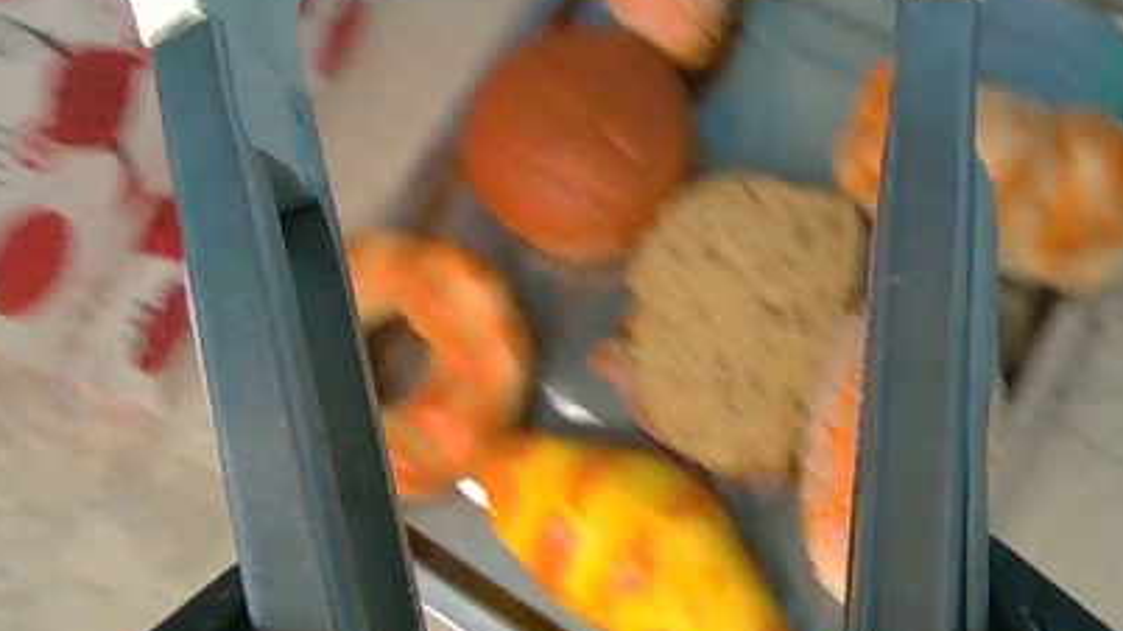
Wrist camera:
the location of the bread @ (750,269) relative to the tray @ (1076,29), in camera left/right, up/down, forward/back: 14 centimetres left, 10 centimetres down and 4 centimetres back
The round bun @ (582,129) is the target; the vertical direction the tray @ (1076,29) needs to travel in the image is down.
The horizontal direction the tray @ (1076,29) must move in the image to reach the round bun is left.
